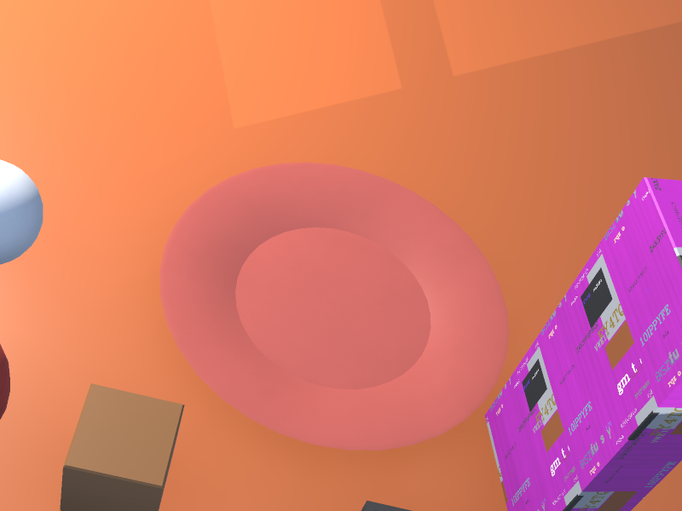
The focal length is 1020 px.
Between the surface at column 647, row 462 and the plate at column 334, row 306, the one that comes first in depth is the surface at column 647, row 462.
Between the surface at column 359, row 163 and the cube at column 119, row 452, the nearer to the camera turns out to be the cube at column 119, row 452.
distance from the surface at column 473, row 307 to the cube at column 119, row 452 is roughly 9.3 in
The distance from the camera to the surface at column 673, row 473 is 22.4 in.
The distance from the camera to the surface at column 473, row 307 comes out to 23.5 in.
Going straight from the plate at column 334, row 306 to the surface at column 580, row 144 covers 10.3 in.
